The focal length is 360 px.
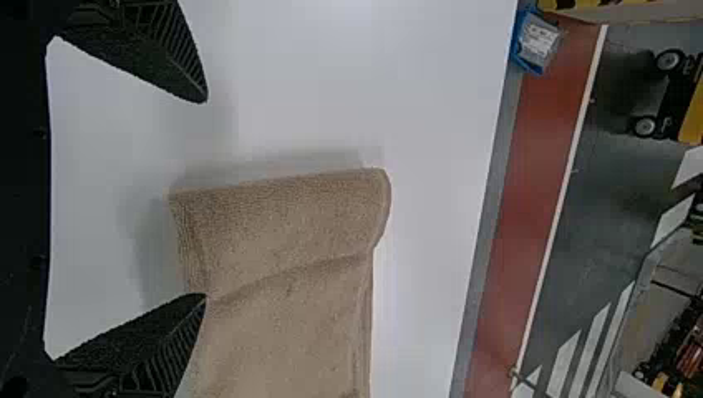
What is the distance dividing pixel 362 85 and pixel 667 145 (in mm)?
5399

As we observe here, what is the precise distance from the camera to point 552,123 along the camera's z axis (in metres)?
2.303

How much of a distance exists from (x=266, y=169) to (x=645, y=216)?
5.731 meters

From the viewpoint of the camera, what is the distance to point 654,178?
13.907ft

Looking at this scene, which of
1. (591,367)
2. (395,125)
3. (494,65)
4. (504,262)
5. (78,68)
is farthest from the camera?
(591,367)

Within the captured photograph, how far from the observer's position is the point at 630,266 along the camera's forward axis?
15.688ft

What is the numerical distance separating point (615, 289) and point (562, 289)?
198.2 centimetres

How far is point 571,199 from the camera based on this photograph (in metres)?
2.848

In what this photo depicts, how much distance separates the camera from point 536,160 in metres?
2.306

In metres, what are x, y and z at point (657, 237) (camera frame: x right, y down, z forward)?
(4.604, 0.608, 5.348)

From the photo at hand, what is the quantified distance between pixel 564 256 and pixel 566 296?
1.955ft

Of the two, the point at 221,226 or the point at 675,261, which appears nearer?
the point at 221,226

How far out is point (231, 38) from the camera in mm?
235

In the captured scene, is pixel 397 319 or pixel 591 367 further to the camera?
pixel 591 367

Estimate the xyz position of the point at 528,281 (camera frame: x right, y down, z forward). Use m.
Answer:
(1.377, 0.652, 2.788)

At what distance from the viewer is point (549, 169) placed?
2.469 meters

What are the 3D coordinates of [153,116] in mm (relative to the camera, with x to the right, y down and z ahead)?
(-123, -50, 221)

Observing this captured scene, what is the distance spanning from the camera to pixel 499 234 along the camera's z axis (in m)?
2.297

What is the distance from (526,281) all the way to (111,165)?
3.041 meters

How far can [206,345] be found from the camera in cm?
27.4

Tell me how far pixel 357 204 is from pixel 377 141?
69 millimetres

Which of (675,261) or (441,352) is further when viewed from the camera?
(675,261)

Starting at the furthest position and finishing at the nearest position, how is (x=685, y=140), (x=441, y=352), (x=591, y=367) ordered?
(x=591, y=367), (x=685, y=140), (x=441, y=352)
